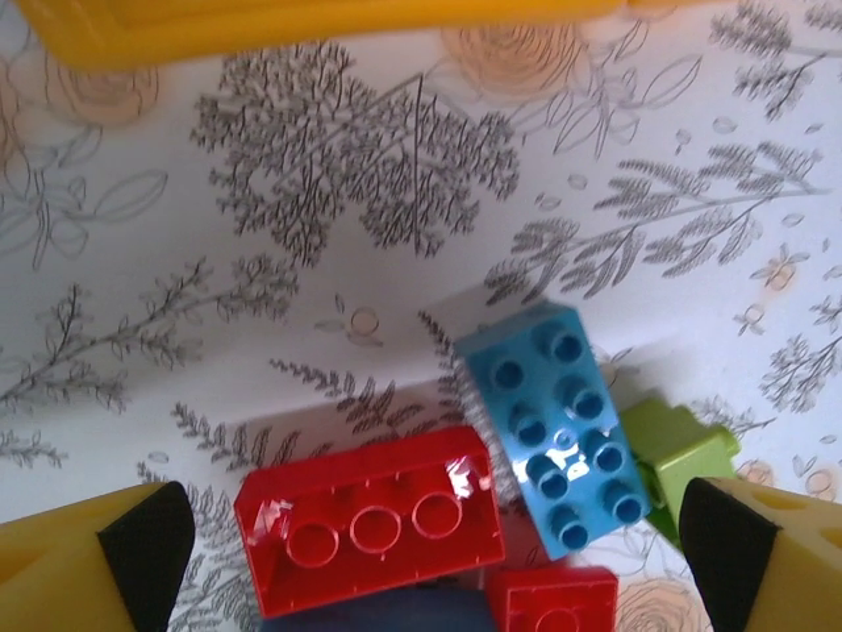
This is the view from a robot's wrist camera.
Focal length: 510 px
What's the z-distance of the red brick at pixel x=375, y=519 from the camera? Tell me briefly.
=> Close to 13.1 centimetres.
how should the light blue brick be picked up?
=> grip it by its two long sides and lift slowly so it doesn't knock the bricks next to it.
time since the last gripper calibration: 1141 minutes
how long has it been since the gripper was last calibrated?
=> 1141 minutes
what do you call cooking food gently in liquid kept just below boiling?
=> simmering
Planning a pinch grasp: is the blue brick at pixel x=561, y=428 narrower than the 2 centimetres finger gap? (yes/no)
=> no
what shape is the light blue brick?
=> it's a rectangular block with round, hollow studs on top.
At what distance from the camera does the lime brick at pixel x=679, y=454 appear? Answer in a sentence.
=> The camera is 12.8 centimetres from the lime brick at pixel x=679, y=454.
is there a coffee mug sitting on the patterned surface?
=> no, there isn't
